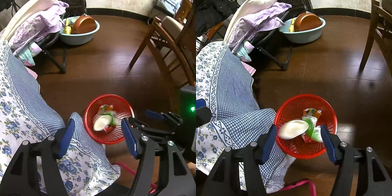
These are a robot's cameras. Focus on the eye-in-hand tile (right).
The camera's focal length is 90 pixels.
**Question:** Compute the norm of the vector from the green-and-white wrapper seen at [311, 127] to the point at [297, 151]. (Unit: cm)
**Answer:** 9.9 centimetres

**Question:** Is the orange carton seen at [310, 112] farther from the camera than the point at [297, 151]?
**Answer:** yes

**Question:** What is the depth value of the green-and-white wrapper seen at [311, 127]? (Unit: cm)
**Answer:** 31.1 centimetres

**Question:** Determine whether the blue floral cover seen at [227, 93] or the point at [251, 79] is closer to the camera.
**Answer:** the blue floral cover seen at [227, 93]

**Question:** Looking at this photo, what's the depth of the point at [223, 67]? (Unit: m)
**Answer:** 0.311 metres

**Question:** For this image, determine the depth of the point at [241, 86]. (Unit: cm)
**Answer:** 38.8 centimetres

